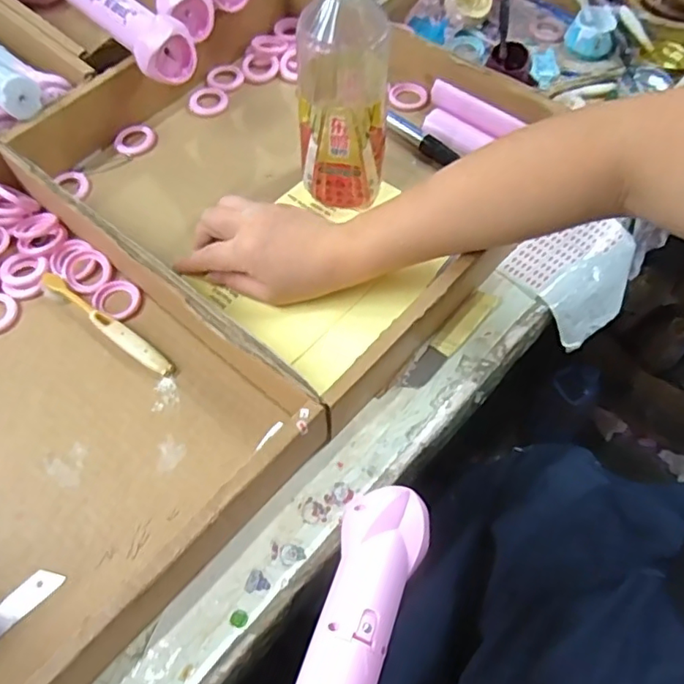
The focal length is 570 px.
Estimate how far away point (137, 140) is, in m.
0.54
